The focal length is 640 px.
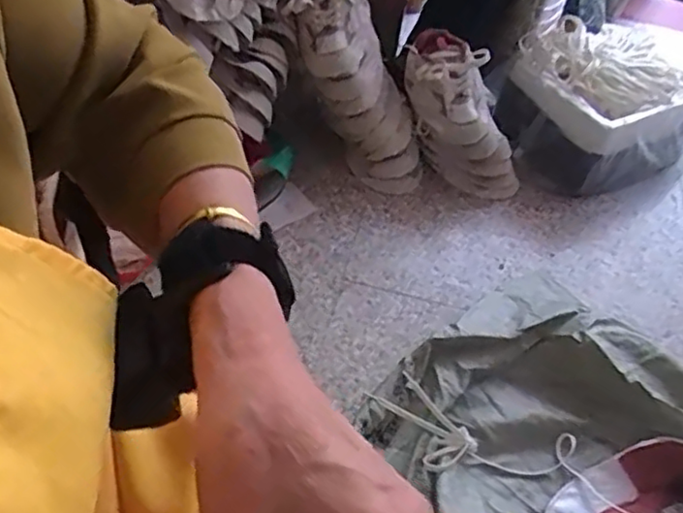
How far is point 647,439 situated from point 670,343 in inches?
7.47

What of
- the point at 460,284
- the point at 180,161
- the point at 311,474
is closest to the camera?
the point at 311,474

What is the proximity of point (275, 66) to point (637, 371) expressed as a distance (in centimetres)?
62.2

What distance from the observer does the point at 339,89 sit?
92.5 cm

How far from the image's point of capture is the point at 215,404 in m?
0.210

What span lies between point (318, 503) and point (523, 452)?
1.922ft

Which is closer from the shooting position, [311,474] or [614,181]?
[311,474]

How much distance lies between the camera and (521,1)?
0.985m

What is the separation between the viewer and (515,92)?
3.235ft

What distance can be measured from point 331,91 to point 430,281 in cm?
31.0

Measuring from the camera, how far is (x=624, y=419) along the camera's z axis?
73.4cm

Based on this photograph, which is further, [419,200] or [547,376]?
[419,200]

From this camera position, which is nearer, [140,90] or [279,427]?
[279,427]

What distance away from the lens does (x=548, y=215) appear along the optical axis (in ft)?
3.167

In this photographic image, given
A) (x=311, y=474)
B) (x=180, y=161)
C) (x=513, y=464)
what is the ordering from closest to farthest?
(x=311, y=474) < (x=180, y=161) < (x=513, y=464)

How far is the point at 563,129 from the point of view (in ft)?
3.042

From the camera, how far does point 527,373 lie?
76.7 centimetres

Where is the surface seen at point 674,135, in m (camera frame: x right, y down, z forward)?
(0.508, -0.184, 0.964)

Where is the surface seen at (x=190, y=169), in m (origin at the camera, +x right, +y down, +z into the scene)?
(-0.064, -0.037, 0.276)

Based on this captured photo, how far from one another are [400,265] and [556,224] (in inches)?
9.84

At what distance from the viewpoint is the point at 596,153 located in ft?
2.977

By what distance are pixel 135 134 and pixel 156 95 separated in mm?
22

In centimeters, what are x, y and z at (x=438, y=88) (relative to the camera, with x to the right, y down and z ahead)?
(14.0, -24.1, 91.9)
